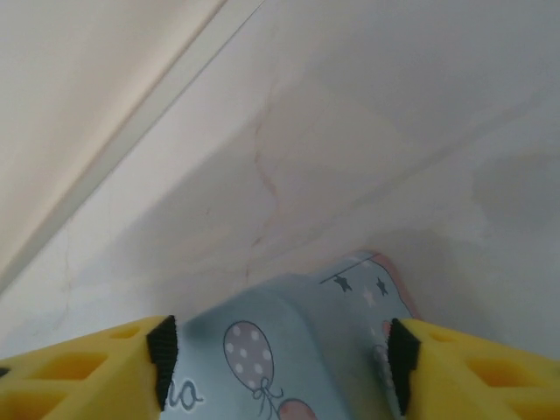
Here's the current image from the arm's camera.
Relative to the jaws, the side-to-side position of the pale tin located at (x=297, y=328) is 0.3 centimetres right.
